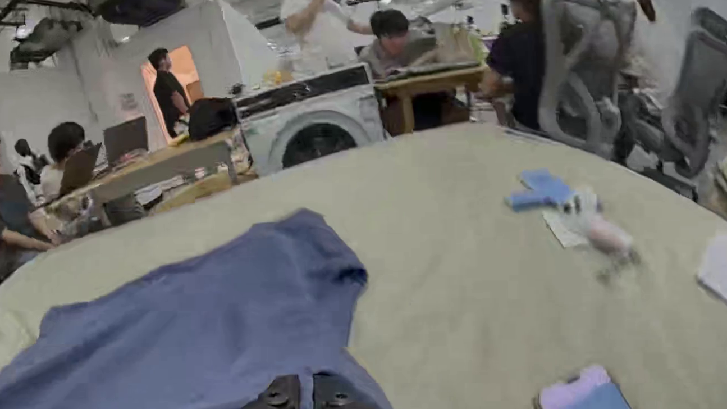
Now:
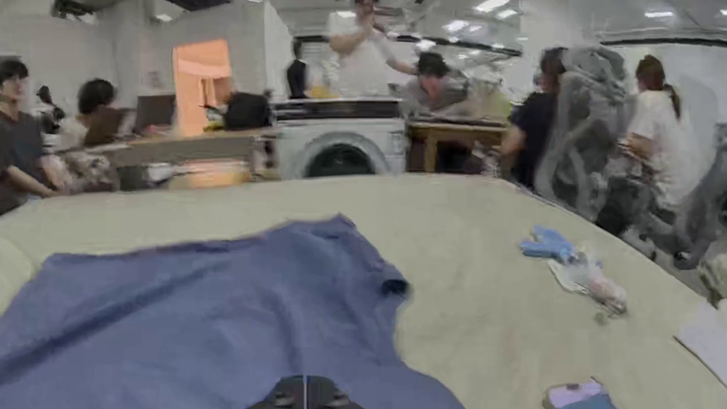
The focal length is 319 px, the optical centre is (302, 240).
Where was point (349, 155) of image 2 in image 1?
[327, 132]
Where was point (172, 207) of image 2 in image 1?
[151, 234]
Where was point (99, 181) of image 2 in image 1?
[90, 221]
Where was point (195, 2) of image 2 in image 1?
[149, 17]
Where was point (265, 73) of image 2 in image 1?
[236, 66]
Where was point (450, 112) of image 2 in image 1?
[420, 63]
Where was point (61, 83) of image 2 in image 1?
[36, 133]
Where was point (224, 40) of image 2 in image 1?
[186, 46]
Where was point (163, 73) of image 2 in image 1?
[136, 93]
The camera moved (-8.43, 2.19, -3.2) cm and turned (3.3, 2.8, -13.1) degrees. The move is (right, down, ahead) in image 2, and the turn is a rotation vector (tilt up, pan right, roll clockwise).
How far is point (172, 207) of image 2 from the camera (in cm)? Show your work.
In image 1: (151, 234)
Lens distortion: too large to triangulate
Depth ≈ 87.3 cm
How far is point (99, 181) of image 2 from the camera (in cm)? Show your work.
In image 1: (90, 221)
Lens distortion: too large to triangulate
Depth ≈ 153.9 cm
